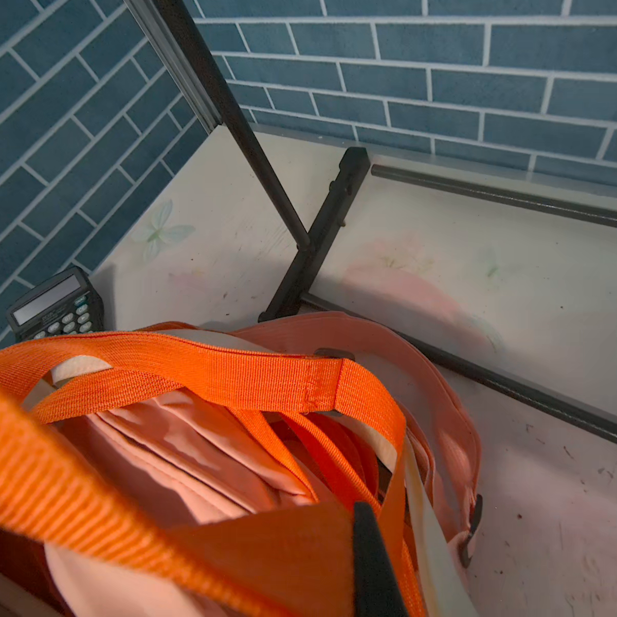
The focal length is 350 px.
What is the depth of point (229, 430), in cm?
22.4
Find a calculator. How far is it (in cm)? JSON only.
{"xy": [60, 307], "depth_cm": 46.7}
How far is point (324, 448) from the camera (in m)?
0.225
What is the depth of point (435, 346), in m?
0.328
